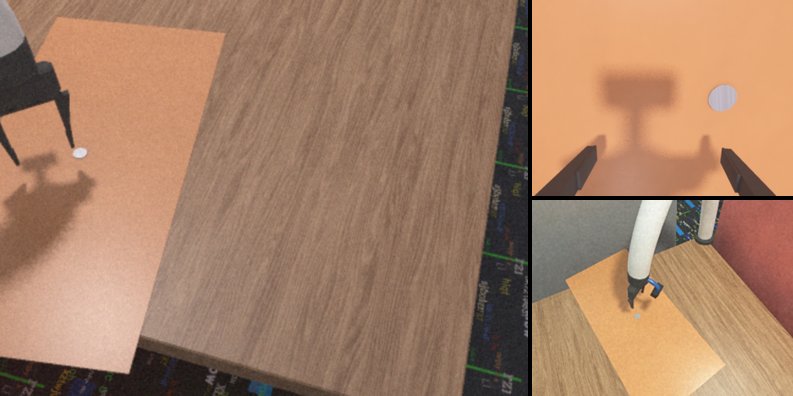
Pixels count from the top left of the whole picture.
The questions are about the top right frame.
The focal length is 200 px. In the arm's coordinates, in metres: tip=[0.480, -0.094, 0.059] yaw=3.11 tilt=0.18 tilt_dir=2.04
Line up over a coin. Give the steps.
Coin: at (722, 97)
Going straight down, the gripper lands at: (655, 123)
Offset right in the picture ≈ 0.044 m
Offset up in the picture ≈ 0.019 m
Picture right, in the arm's axes = (cos(yaw), sin(yaw)) = (cos(3.11), sin(3.11)) = (-1.000, 0.032)
Picture up, in the arm's axes = (-sin(yaw), cos(yaw)) = (-0.032, -1.000)
Move = offset right × picture right + offset up × picture up = 0.044 × (-1.000, 0.032) + 0.019 × (-0.032, -1.000) = (-0.045, -0.018) m
Target = tip + move = (0.480, -0.094) + (-0.045, -0.018) = (0.435, -0.112) m
Distance to move = √((-0.045)² + (-0.018)²) = 0.048 m
Lined up already (within 0.02 m)? 0.048 ≥ 0.02, so no
